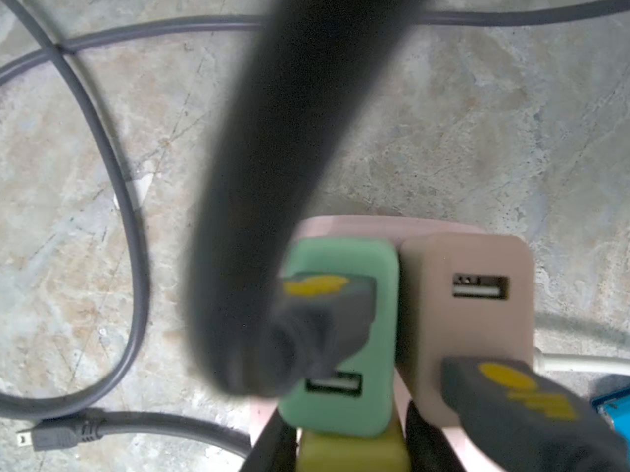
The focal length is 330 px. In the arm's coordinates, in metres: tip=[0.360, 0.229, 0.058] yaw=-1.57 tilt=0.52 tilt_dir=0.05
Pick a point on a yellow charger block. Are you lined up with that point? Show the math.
Yellow charger block: pixel (352, 468)
Spot straight below the gripper: (349, 419)
Error right in the picture ≈ 0.001 m
Error up in the picture ≈ 0.002 m
Picture right, in the arm's axes = (cos(yaw), sin(yaw)) = (cos(-1.57), sin(-1.57)) = (0.001, -1.000)
Picture up, in the arm's axes = (-sin(yaw), cos(yaw)) = (1.000, 0.001)
Move = error right × picture right + error up × picture up = 0.001 × (0.001, -1.000) + 0.002 × (1.000, 0.001) = (0.002, -0.001) m
Target = tip + move = (0.360, 0.229) + (0.002, -0.001) = (0.362, 0.228) m
Length of the move = √(0.002² + (-0.001)²) = 0.002 m
Lined up (within 0.02 m)? 0.002 < 0.02, so yes
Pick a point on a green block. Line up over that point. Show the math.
Green block: pixel (342, 413)
Spot straight below the gripper: (349, 419)
Error right in the picture ≈ -0.002 m
Error up in the picture ≈ 0.011 m
Picture right, in the arm's axes = (cos(yaw), sin(yaw)) = (cos(-1.57), sin(-1.57)) = (0.001, -1.000)
Picture up, in the arm's axes = (-sin(yaw), cos(yaw)) = (1.000, 0.001)
Move = error right × picture right + error up × picture up = -0.002 × (0.001, -1.000) + 0.011 × (1.000, 0.001) = (0.011, 0.002) m
Target = tip + move = (0.360, 0.229) + (0.011, 0.002) = (0.371, 0.231) m
Length of the move = √(0.011² + 0.002²) = 0.011 m
Already lined up (within 0.02 m)? 0.011 < 0.02, so yes
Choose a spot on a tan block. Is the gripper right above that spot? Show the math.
Tan block: pixel (468, 327)
Spot straight below the gripper: (349, 419)
Error right in the picture ≈ 0.026 m
Error up in the picture ≈ 0.029 m
Picture right, in the arm's axes = (cos(yaw), sin(yaw)) = (cos(-1.57), sin(-1.57)) = (0.001, -1.000)
Picture up, in the arm's axes = (-sin(yaw), cos(yaw)) = (1.000, 0.001)
Move = error right × picture right + error up × picture up = 0.026 × (0.001, -1.000) + 0.029 × (1.000, 0.001) = (0.029, -0.026) m
Target = tip + move = (0.360, 0.229) + (0.029, -0.026) = (0.389, 0.203) m
Length of the move = √(0.029² + (-0.026)²) = 0.039 m
Lined up (within 0.02 m)? 0.039 ≥ 0.02, so no
